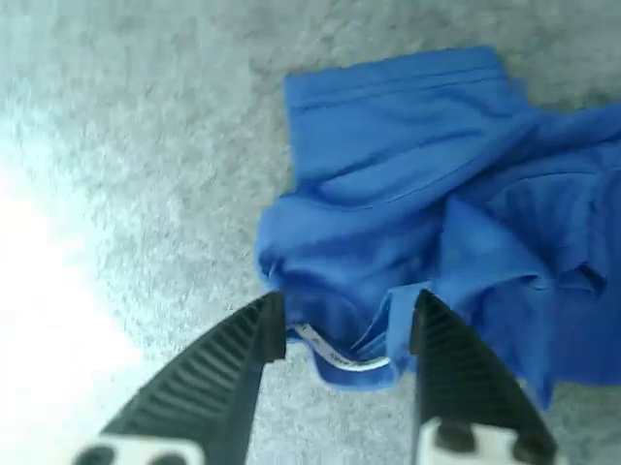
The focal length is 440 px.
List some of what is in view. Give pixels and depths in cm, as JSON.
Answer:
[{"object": "small white label", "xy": [342, 357], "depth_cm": 23.6}]

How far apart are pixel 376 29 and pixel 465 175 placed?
88 mm

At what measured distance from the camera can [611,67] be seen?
0.697 ft

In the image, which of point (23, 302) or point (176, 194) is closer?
point (176, 194)

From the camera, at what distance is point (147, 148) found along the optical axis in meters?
0.26

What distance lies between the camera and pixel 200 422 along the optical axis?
8.2 cm

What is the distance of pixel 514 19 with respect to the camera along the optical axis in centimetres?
21.5

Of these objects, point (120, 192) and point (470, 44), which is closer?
point (470, 44)

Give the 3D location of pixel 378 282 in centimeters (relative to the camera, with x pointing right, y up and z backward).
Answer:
(3.7, -2.6, -23.3)

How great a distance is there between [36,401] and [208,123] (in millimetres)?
228

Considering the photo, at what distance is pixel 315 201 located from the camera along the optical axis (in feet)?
0.73

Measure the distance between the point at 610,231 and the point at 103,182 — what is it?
27.6 cm

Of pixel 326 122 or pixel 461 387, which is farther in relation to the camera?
pixel 326 122

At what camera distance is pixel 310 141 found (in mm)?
235

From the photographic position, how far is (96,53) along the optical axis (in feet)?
0.82

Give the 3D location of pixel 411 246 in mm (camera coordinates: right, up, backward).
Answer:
(54, -7, -227)

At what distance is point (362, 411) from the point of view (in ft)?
0.87
